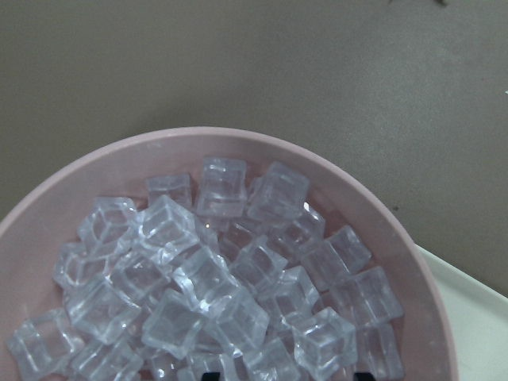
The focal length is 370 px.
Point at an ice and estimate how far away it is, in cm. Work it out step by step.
Location: (325, 340)
Edge pixels: (295, 358), (355, 329)
Span in the image = √((355 − 295)² + (358 − 329)²) = 67 px
Physical span ≈ 3.1 cm
Depth = focal length × physical span ÷ span in the image = 370 × 3.1 ÷ 67 = 17.1 cm
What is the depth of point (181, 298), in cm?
18.0
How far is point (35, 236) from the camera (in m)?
0.166
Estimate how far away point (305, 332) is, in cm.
17.9
